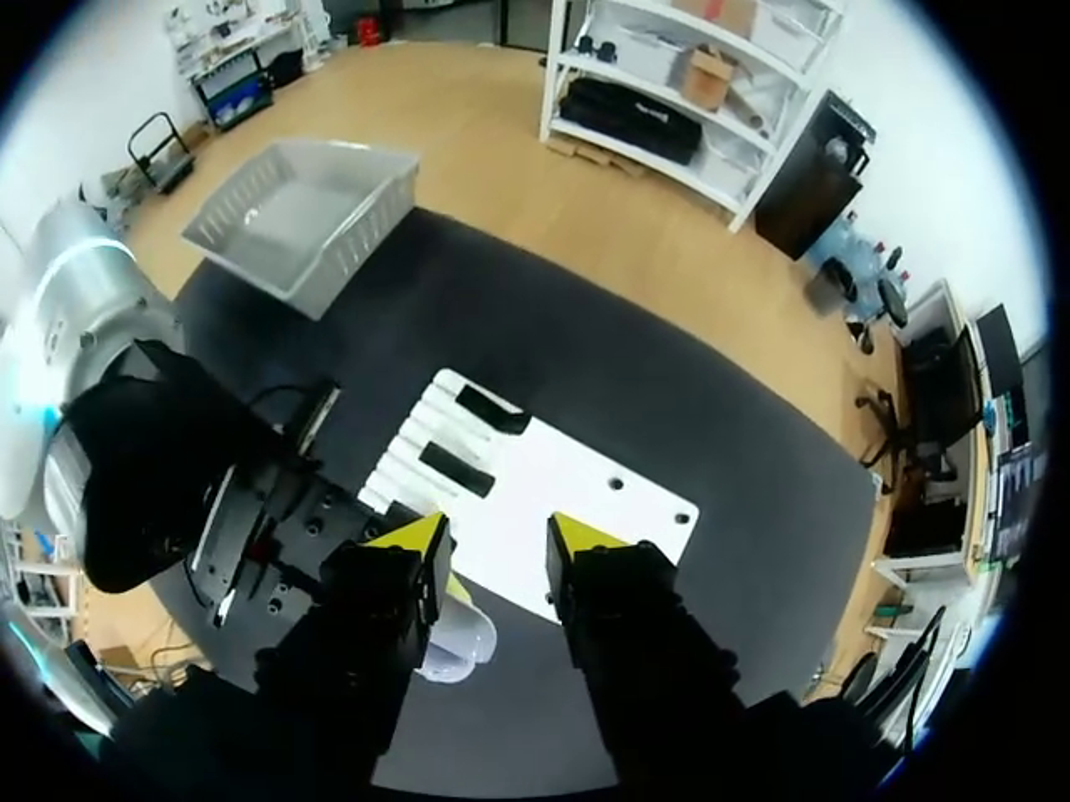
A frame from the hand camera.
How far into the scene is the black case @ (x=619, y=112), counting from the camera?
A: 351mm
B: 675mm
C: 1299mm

C

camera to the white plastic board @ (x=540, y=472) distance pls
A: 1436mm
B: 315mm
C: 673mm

B

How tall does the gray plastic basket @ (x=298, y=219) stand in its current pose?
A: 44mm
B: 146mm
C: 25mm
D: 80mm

D

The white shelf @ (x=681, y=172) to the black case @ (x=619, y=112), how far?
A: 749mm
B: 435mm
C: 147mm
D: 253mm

B

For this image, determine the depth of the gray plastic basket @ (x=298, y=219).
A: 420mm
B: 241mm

A

